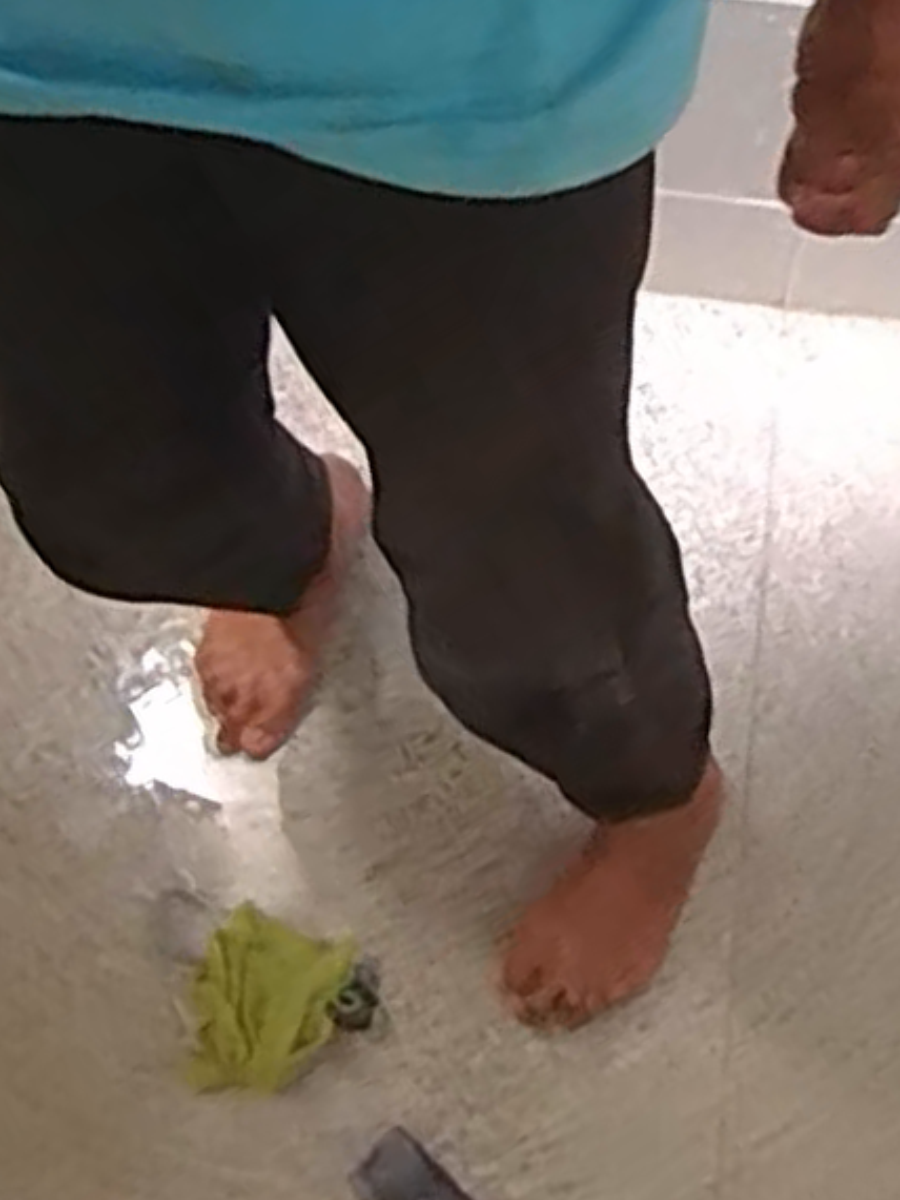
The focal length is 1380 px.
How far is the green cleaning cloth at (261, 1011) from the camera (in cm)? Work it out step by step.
Edges: (254, 907), (254, 1093)
True span ≈ 12.7 cm
Span in the image = 1093 − 907 = 186 px
Depth = focal length × true span ÷ span in the image = 1380 × 12.7 ÷ 186 = 94.2 cm
